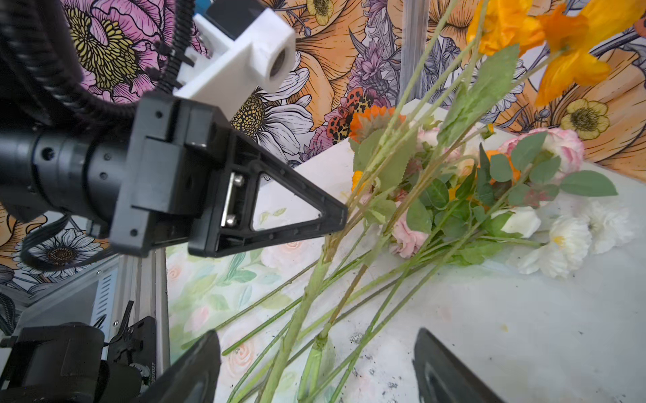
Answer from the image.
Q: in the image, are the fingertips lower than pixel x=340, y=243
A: yes
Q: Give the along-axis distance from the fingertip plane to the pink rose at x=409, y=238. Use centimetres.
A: roughly 19.8cm
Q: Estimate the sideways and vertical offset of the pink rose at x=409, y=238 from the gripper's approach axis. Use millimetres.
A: 129mm right, then 80mm down
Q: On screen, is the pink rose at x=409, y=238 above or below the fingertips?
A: above
